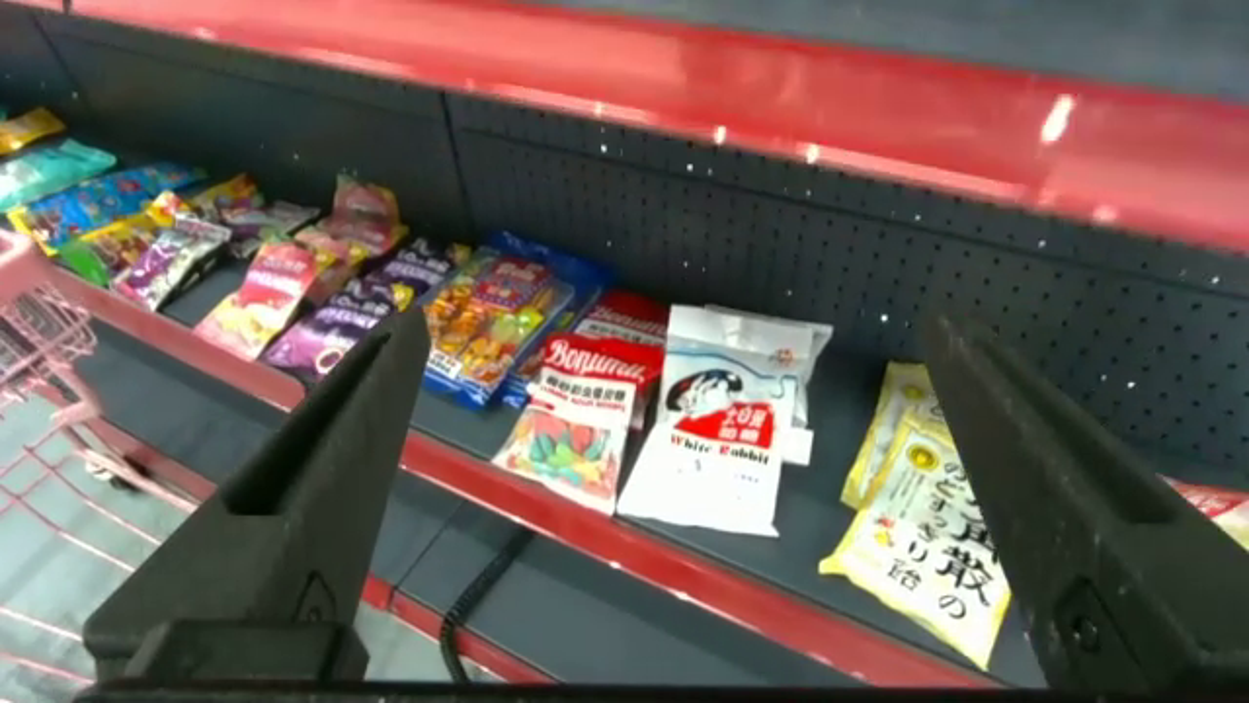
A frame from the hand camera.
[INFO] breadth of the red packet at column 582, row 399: 10.2 centimeters.
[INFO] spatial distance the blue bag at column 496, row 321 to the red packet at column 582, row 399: 15.5 centimeters.
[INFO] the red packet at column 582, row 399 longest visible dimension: 16.0 centimeters.
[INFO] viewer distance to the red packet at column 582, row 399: 61.2 centimeters.
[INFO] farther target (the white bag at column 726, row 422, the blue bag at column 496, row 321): The blue bag.
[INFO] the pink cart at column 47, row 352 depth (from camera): 55.0 centimeters.
